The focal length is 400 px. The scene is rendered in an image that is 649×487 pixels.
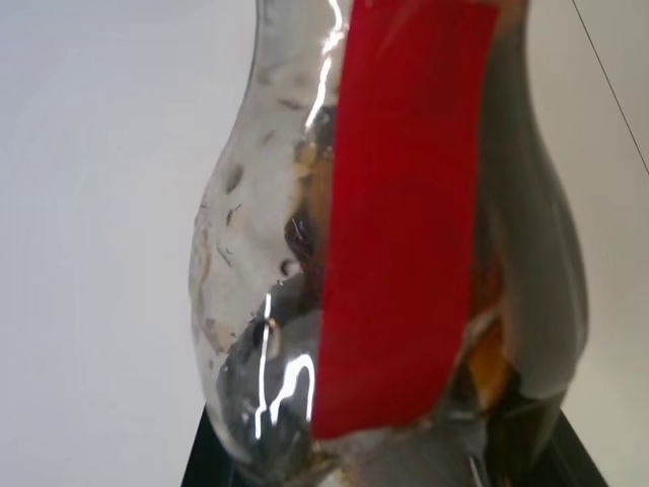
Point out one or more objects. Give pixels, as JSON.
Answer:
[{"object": "red label", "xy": [407, 233]}]

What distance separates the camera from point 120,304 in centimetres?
32.1

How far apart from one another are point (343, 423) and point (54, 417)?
363mm

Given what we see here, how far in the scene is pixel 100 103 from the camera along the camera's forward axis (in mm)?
326

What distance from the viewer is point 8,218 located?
327mm

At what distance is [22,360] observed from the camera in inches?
12.62

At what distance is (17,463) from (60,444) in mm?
36

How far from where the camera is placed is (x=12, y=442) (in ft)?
1.036

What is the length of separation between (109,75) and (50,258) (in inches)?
6.24

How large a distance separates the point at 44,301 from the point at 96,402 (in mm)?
93

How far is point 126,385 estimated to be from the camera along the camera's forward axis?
318 mm

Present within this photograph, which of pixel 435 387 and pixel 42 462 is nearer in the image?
pixel 435 387

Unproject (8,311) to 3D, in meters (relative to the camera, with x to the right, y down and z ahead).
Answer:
(-0.260, 0.056, 0.323)

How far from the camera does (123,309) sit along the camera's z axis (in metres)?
0.320

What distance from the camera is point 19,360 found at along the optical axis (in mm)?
321

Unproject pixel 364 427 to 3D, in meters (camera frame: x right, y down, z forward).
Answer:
(0.005, 0.024, 0.053)
